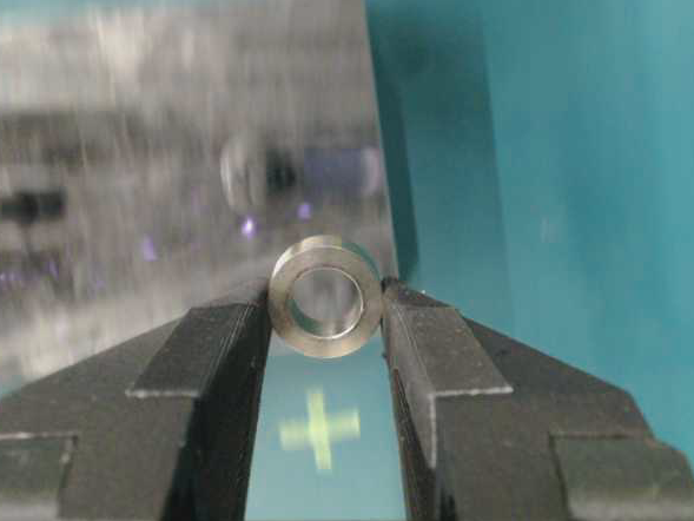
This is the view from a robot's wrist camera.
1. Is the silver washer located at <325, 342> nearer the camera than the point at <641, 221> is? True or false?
True
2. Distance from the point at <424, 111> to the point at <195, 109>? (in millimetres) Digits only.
72
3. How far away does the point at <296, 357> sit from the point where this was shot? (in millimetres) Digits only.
253
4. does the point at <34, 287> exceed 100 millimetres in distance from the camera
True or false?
True
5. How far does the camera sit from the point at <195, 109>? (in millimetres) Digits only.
218
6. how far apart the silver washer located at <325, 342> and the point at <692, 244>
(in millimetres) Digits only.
146
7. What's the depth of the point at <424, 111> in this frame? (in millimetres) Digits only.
242
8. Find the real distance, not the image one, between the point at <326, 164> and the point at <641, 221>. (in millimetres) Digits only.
106
